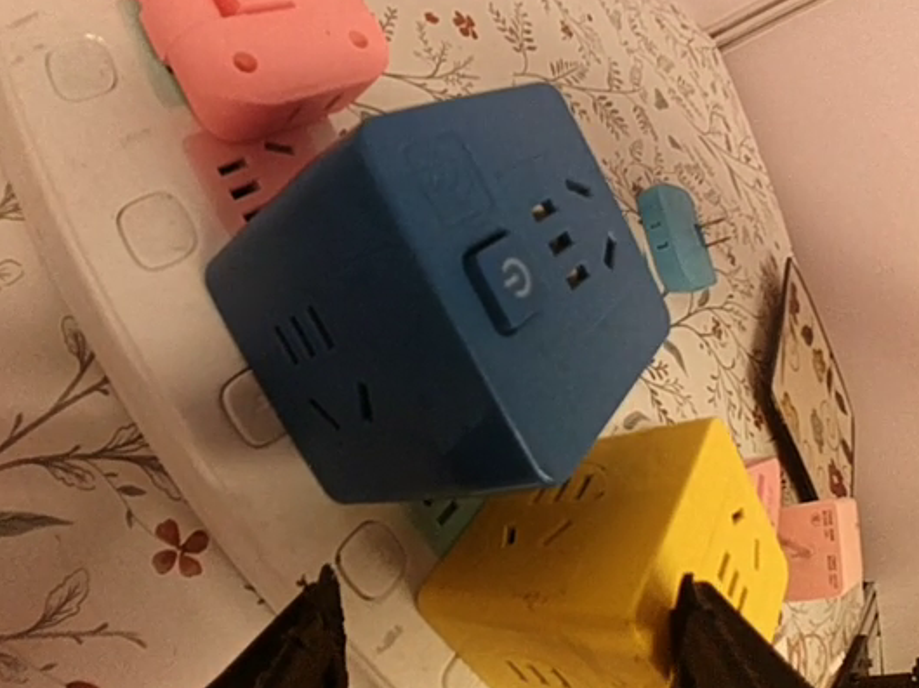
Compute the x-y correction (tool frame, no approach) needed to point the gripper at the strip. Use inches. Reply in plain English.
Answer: Needs 3.4 inches left and 2.7 inches up to point at the strip.
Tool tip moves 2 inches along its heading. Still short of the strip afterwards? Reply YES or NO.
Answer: NO
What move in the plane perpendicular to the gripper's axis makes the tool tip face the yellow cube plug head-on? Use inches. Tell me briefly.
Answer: 0.8 inches right and 0.1 inches up should do it.
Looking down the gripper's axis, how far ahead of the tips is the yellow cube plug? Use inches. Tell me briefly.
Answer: Roughly 0.2 inches ahead of the tips.
